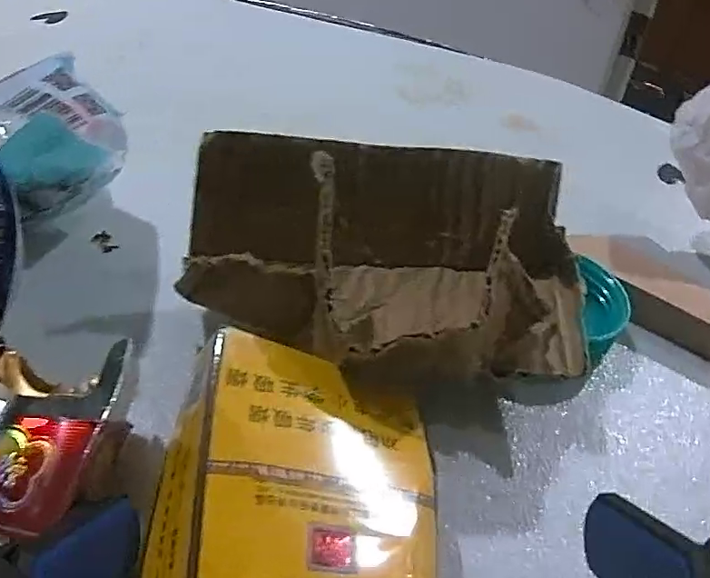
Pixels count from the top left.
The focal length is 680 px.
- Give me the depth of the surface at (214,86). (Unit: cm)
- about 34.8 cm
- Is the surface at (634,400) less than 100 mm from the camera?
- no
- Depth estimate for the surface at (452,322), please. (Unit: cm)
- about 17.4 cm
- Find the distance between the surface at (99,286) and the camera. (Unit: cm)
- about 22.0 cm
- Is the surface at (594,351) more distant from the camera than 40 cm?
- no
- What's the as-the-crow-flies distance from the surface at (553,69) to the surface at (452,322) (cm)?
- about 85.4 cm
